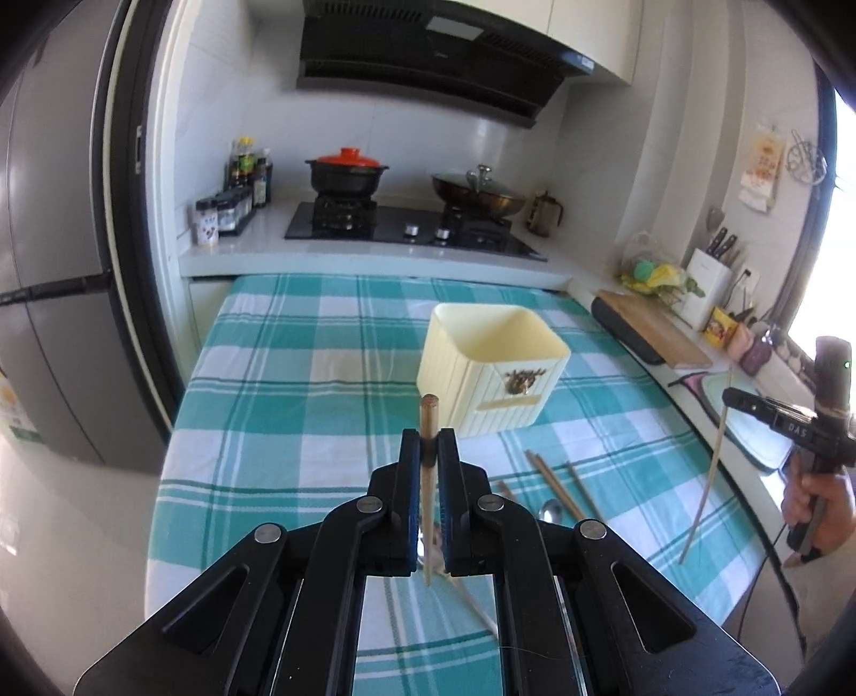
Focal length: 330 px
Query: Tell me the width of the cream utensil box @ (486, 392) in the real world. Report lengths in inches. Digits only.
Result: 6.9
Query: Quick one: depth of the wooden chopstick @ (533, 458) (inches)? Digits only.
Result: 15.8
